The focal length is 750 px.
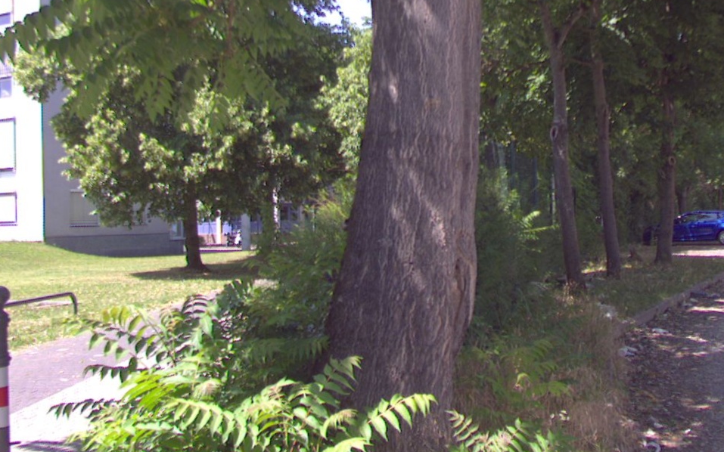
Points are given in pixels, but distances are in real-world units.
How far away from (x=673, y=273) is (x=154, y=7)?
12.6 metres

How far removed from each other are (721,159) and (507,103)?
21115 millimetres

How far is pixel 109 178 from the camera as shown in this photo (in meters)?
17.9

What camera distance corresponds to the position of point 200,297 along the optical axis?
1422 cm

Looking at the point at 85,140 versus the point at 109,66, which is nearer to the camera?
the point at 109,66

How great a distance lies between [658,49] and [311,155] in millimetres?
9036

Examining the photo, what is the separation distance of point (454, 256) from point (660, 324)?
7012mm

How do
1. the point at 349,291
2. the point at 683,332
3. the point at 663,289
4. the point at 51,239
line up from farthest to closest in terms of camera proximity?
the point at 51,239, the point at 663,289, the point at 683,332, the point at 349,291

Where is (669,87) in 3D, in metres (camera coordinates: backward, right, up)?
(-14.90, 6.23, 2.73)

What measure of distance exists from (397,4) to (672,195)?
14.4 meters

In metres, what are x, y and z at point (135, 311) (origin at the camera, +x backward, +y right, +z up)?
(-11.63, -3.40, -1.25)

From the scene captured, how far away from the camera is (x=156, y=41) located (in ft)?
11.5

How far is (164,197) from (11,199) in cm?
1788

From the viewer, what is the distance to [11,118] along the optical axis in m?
32.7

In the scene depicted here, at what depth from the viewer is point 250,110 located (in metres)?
18.5

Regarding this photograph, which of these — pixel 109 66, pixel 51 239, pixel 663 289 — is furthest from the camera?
pixel 51 239

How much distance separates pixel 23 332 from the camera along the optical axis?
30.6 feet

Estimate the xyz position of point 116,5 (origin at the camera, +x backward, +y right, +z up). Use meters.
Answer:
(-3.51, -1.12, 0.99)

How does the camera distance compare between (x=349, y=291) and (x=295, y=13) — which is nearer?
(x=295, y=13)

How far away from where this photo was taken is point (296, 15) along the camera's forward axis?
393cm

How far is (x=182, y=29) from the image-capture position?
3.66 meters

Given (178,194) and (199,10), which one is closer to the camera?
(199,10)

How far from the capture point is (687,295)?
36.6ft
